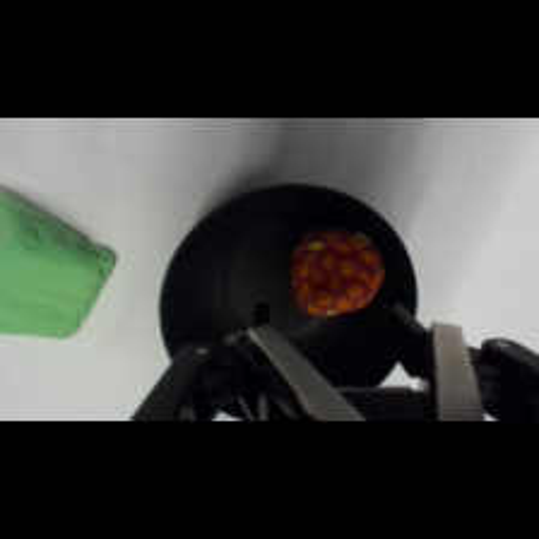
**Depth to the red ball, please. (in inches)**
Roughly 7.6 inches.

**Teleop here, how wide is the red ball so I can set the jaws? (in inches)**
Roughly 2.4 inches.

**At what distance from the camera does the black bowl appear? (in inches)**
Roughly 8.7 inches.

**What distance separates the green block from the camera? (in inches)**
Roughly 7.8 inches.

